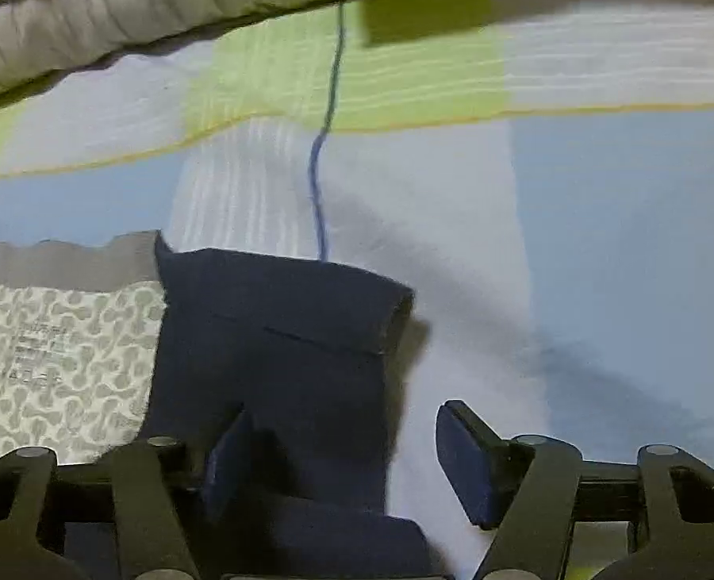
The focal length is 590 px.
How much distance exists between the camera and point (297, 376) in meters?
0.140

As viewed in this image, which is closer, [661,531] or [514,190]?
[661,531]

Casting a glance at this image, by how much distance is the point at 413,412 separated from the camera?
142 mm

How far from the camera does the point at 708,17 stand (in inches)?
8.13

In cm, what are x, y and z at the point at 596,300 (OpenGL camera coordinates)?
(6.7, -0.3, -15.5)

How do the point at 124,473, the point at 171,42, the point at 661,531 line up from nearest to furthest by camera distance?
1. the point at 661,531
2. the point at 124,473
3. the point at 171,42

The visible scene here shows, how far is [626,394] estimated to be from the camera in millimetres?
140

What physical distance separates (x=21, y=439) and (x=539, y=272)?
17.0 centimetres

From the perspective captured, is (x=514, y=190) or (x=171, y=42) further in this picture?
(x=171, y=42)

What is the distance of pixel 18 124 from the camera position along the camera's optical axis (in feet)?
0.876

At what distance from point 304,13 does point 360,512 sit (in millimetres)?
223

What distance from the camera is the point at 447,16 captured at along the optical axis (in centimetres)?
23.4

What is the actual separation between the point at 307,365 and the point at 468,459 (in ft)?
0.157

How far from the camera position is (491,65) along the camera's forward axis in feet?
0.700

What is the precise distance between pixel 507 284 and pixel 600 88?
9.3 cm

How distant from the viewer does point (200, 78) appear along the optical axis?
0.246m

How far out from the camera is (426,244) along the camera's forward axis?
0.577 ft

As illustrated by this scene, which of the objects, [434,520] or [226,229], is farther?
[226,229]

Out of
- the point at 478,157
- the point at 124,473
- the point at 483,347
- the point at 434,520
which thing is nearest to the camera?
the point at 124,473

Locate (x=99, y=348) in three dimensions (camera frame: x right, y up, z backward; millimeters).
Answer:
(-84, -20, -179)

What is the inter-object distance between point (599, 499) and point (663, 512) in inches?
0.71

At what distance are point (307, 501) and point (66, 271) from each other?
134 millimetres

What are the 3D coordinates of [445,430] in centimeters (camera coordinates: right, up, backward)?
(1.9, -3.1, -12.5)
